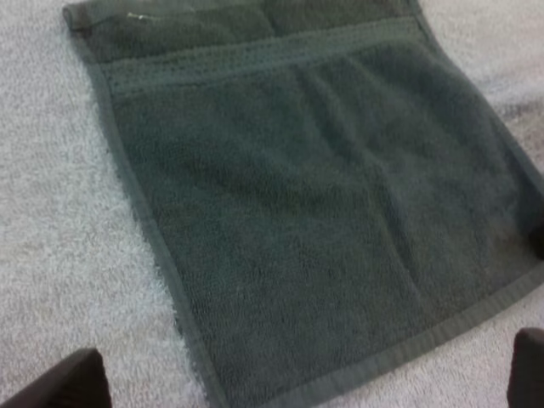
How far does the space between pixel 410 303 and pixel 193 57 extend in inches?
8.00

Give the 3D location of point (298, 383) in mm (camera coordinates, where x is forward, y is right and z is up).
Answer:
(277, 8, -91)

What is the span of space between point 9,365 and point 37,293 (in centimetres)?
3.3

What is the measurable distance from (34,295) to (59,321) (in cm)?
1.7

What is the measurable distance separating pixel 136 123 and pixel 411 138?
0.190 meters

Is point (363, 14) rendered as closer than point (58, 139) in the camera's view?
No

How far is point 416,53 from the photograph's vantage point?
39.7 centimetres

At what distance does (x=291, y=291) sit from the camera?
0.967 feet

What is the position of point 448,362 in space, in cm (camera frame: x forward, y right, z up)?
(32.3, 10.2, -9.3)

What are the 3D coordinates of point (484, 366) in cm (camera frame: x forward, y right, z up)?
(33.2, 12.8, -9.8)

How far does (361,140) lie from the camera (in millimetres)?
350

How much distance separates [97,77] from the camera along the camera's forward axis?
0.950ft

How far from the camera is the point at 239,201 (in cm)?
30.1

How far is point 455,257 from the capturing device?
0.351 m

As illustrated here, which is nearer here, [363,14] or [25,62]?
[25,62]

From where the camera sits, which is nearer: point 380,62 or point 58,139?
point 58,139

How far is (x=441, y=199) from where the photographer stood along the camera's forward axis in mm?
362

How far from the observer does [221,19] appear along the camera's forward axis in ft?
1.100

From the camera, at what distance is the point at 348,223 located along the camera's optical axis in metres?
0.325

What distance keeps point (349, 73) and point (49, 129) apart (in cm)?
20.0

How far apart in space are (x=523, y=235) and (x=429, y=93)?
0.125 metres
